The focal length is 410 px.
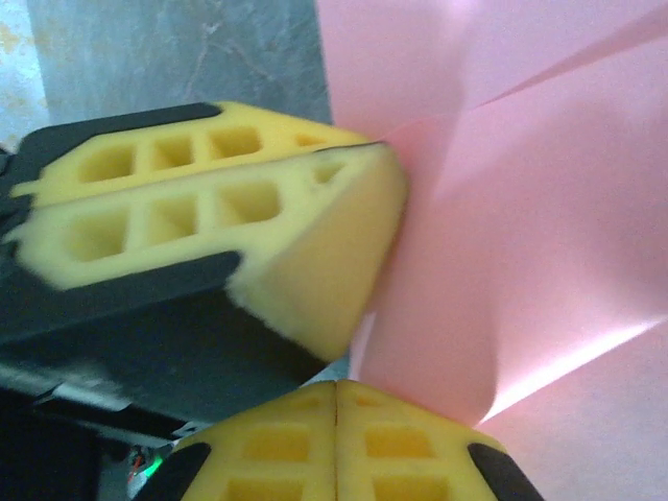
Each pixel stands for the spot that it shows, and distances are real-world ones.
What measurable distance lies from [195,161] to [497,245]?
0.06 meters

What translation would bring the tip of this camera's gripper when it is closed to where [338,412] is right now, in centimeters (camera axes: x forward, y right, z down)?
(-2.0, 0.0, -0.5)

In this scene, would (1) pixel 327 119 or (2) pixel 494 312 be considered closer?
(2) pixel 494 312

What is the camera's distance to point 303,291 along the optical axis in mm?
63

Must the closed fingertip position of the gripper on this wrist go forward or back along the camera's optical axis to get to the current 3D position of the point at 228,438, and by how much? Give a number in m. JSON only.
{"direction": "back", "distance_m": 0.028}

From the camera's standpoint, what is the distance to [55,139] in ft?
0.27

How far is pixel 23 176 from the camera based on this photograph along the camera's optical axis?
0.242 ft

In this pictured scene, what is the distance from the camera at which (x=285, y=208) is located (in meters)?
0.07

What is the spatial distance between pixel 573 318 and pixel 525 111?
3.3cm

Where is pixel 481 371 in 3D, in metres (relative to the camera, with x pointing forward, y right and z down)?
(0.078, 0.027, 0.024)

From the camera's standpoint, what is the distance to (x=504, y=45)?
0.06 meters

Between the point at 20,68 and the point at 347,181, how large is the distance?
60.8cm

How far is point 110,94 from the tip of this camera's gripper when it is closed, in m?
0.24

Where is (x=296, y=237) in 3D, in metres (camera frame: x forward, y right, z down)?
(0.061, -0.006, -0.001)

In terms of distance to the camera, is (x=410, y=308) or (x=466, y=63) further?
(x=410, y=308)

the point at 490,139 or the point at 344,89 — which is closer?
the point at 490,139

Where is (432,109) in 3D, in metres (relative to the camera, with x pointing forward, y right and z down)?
(0.075, 0.017, -0.025)

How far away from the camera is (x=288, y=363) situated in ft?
0.23

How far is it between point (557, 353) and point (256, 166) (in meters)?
0.06

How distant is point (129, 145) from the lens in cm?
8.0

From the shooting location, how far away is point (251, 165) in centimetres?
7.3

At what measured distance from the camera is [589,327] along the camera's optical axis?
0.06 metres

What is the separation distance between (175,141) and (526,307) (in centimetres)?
7.3

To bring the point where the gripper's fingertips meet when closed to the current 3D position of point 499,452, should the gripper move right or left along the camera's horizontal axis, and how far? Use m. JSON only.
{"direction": "right", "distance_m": 0.024}

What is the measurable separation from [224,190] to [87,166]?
0.03m
